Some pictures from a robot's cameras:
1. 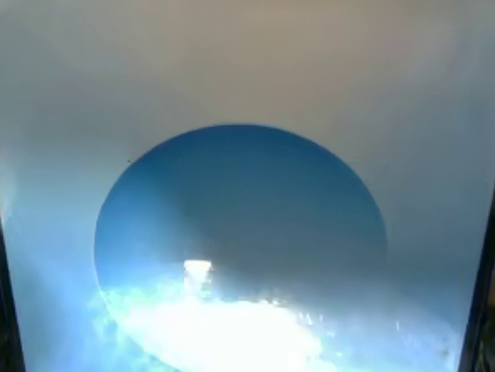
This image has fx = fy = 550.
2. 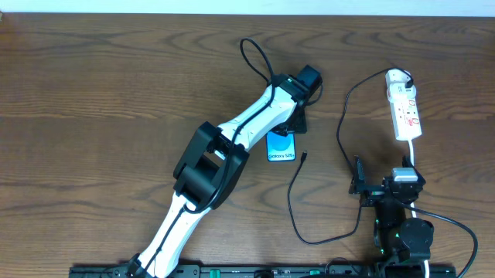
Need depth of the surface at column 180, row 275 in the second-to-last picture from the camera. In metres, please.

Close to 0.082 meters.

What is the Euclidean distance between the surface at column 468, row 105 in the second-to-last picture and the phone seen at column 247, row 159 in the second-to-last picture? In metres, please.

Estimated: 0.029 meters.

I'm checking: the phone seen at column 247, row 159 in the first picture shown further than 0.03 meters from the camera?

Yep

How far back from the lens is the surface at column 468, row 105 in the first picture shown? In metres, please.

Approximately 0.070 meters.

